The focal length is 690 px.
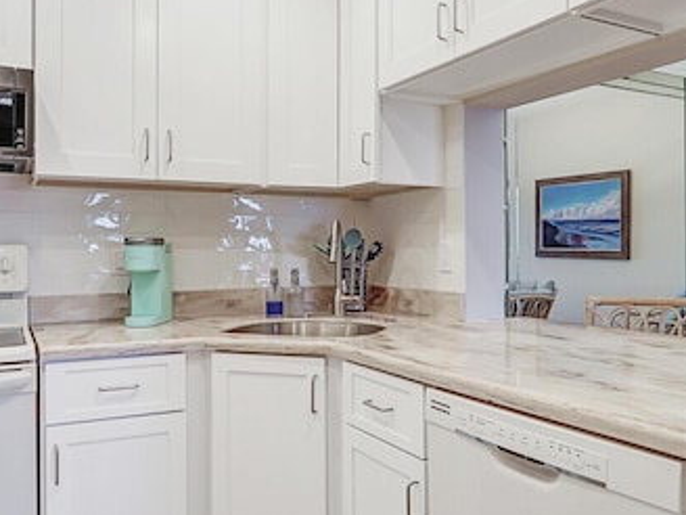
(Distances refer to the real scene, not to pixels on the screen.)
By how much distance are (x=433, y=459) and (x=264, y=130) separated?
1436mm

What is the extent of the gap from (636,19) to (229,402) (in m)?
1.57

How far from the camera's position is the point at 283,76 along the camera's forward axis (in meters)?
2.60

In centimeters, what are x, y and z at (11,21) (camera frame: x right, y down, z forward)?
(-108, -77, 217)

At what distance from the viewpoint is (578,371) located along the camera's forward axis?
1.51m

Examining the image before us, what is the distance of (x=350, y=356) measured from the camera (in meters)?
1.97

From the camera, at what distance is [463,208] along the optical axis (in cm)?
253

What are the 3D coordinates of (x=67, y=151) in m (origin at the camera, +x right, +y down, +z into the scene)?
(-0.92, -0.35, 2.25)

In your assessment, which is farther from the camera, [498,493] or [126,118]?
[126,118]

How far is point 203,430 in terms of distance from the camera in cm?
217

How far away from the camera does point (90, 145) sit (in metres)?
2.29

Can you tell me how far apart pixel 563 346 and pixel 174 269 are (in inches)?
59.9

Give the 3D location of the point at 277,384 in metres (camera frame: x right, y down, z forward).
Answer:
(-0.20, 0.38, 2.10)

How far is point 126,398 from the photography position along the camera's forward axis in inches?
81.2

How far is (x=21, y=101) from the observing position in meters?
2.05

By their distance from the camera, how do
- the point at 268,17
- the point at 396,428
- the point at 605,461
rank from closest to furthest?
the point at 605,461 → the point at 396,428 → the point at 268,17

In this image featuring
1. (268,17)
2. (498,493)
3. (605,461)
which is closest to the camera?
(605,461)

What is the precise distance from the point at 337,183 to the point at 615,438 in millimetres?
1714

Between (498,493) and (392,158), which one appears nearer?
(498,493)

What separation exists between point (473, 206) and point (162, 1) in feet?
4.44

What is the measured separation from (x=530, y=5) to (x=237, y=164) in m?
1.22

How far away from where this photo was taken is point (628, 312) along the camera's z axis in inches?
115
